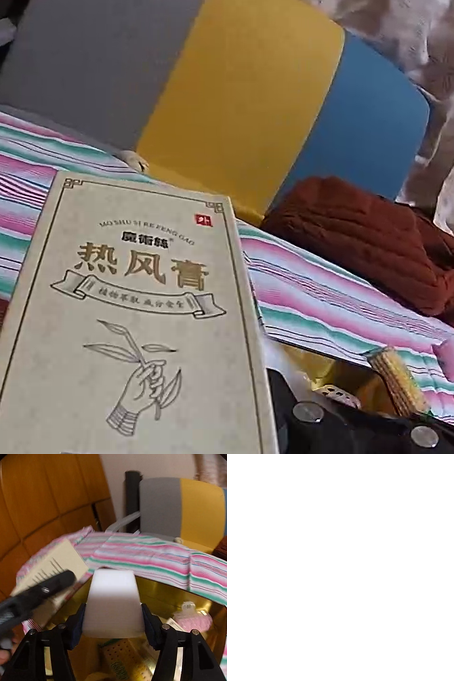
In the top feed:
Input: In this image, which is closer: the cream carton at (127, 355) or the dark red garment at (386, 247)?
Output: The cream carton sits closer.
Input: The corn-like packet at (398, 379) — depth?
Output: The corn-like packet at (398, 379) sits about 15.9 inches away.
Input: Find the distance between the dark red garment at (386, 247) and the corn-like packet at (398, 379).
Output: Around 9.6 inches.
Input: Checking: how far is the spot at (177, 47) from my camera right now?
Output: Close to 34.8 inches.
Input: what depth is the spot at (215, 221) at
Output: Approximately 4.3 inches.
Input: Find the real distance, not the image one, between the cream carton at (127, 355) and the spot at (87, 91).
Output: Approximately 36.0 inches.
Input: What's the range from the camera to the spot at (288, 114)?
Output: It's about 39.3 inches away.
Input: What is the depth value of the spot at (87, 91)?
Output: 34.3 inches.
